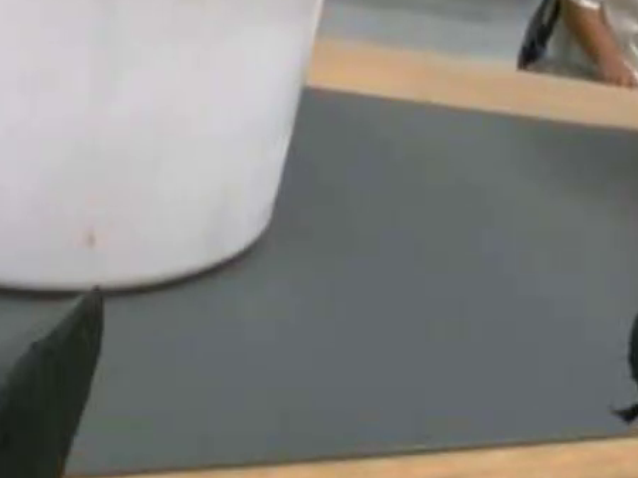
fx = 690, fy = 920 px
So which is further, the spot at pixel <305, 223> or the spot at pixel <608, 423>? spot at pixel <305, 223>
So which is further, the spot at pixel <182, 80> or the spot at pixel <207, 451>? spot at pixel <182, 80>
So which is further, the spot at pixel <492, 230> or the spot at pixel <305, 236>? spot at pixel <492, 230>
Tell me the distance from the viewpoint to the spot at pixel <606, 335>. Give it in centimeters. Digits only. 30.8
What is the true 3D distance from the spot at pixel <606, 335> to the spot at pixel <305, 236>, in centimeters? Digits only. 14.2
